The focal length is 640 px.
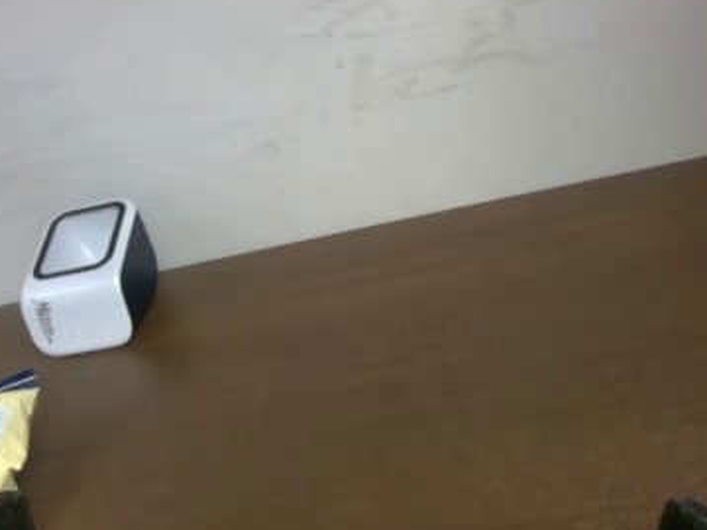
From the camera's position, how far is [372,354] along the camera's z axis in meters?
0.439

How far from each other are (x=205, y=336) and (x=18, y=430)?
6.58 inches

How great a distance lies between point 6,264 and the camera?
0.648 metres

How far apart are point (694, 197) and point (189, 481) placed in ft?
1.513

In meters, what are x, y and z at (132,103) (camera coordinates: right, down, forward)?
(-0.200, -0.146, 0.579)

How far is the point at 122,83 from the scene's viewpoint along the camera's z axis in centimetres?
57.2

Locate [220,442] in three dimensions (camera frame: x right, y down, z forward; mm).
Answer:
(-82, 110, 389)

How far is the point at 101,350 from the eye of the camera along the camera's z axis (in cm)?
53.0

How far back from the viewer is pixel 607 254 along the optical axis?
49.1cm

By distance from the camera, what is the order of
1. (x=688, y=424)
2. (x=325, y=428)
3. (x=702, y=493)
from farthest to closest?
(x=325, y=428) → (x=688, y=424) → (x=702, y=493)

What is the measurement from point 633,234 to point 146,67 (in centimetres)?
43.6

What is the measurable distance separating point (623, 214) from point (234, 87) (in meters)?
0.355

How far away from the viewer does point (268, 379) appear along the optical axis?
43.9 centimetres

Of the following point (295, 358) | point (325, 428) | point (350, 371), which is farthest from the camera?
point (295, 358)

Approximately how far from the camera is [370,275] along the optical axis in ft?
1.779

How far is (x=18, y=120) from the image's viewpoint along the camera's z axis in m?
0.584

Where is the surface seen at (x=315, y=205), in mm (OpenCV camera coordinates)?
(-38, -58, 627)

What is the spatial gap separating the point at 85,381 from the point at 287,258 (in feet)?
0.703

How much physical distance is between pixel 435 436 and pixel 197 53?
394 millimetres

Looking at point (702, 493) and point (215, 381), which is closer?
point (702, 493)

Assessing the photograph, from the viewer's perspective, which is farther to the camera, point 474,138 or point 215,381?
point 474,138

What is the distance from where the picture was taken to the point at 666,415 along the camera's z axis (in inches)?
13.01

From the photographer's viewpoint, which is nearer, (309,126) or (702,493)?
(702,493)
